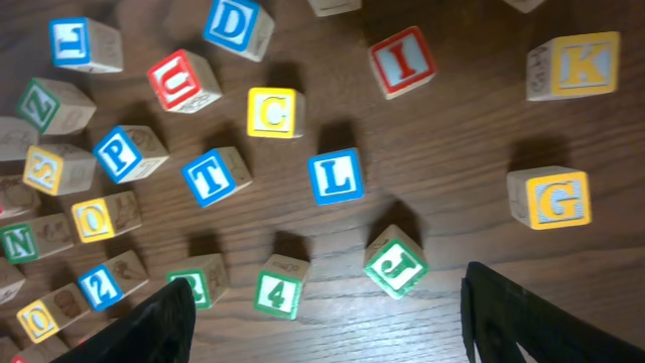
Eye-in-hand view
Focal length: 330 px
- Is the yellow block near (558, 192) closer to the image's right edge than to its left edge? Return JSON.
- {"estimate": "yes"}
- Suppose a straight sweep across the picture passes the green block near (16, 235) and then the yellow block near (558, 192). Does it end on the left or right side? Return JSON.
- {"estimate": "right"}
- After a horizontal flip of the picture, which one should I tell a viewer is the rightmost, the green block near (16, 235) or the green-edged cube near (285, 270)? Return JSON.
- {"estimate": "the green block"}
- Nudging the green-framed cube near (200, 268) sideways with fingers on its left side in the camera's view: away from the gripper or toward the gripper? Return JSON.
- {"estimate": "toward the gripper"}
